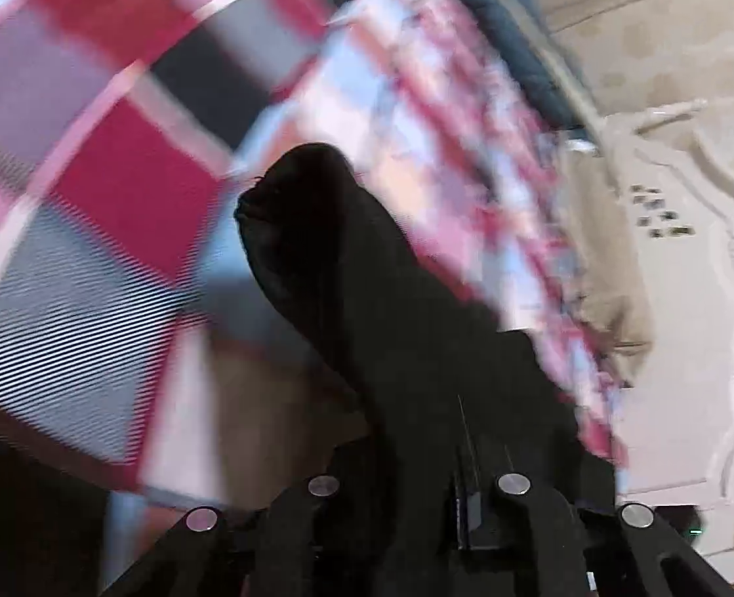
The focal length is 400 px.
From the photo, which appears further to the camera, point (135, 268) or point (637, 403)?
point (637, 403)

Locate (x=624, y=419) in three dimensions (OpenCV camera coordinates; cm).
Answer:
(59.7, 28.7, 77.1)

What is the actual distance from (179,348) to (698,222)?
1.261 meters

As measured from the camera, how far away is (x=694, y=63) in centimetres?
97.9

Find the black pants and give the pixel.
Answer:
(351, 275)

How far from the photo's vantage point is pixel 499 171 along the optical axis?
1.524 ft

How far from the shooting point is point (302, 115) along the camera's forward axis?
201 mm

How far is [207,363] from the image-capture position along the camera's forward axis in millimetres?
134

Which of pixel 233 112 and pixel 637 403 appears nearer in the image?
pixel 233 112

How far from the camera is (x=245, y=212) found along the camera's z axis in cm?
13.6

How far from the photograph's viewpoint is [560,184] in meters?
0.779

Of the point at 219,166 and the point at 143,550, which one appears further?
the point at 219,166

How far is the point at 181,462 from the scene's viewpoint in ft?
0.377

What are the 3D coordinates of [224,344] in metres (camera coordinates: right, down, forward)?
(-0.053, 0.016, 0.141)

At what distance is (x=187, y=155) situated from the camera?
0.142 meters

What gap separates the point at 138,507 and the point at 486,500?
0.103 metres

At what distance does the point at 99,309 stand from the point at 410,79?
1.070ft

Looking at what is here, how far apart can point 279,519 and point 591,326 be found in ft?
2.349

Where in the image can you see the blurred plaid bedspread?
[88, 97]
